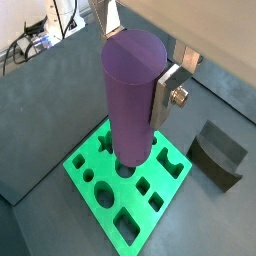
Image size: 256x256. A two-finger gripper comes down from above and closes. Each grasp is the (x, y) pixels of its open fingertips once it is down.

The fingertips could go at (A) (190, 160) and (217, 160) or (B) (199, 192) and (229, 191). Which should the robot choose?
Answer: A

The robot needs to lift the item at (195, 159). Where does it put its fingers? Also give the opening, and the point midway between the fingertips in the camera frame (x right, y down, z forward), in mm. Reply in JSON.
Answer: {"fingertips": [[225, 164], [237, 195]], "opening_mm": 60, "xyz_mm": [261, 93, 382]}

